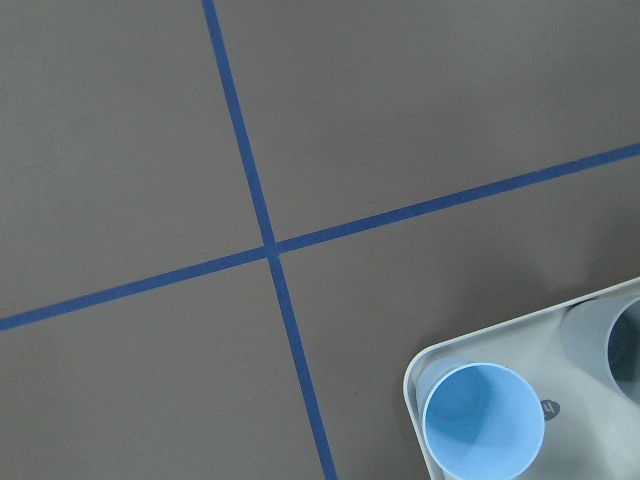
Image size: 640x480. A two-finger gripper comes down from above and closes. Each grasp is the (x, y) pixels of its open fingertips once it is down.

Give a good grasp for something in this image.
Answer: [[413, 369], [440, 391]]

